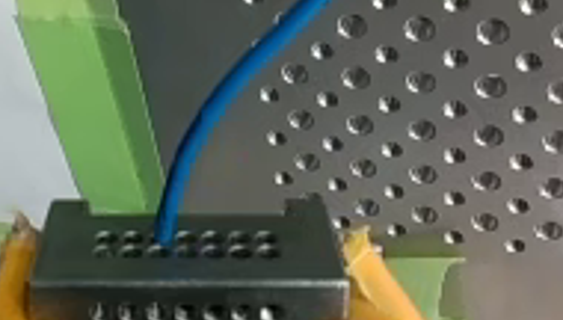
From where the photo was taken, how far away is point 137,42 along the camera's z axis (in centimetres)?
30.6

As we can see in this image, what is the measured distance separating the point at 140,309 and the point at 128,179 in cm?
24.9

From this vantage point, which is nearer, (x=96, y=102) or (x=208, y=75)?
(x=208, y=75)

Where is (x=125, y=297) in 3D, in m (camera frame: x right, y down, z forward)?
(-0.020, 0.018, 0.115)

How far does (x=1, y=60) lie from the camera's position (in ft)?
1.087

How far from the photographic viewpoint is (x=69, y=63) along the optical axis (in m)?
0.322

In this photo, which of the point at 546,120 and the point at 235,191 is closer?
the point at 546,120

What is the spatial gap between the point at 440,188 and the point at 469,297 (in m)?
0.059

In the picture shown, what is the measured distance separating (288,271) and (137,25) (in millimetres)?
199

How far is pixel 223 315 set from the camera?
0.387 feet

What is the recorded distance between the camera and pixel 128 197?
14.55 inches

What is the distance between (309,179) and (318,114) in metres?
0.033

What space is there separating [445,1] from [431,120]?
0.045 meters

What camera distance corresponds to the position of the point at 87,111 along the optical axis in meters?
0.338

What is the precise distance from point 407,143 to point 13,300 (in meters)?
0.208

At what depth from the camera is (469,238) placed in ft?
1.084

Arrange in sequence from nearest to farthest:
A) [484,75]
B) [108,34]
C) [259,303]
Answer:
[259,303], [484,75], [108,34]

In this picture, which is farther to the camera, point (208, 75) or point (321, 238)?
point (208, 75)

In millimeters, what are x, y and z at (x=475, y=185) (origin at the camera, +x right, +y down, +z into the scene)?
(65, 8, 312)

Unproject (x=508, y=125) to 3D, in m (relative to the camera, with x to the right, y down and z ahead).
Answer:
(0.070, -0.011, 0.290)

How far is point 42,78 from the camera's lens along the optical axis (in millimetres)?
332

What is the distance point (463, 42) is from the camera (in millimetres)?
272

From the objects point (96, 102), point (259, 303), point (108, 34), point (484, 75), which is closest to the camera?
point (259, 303)
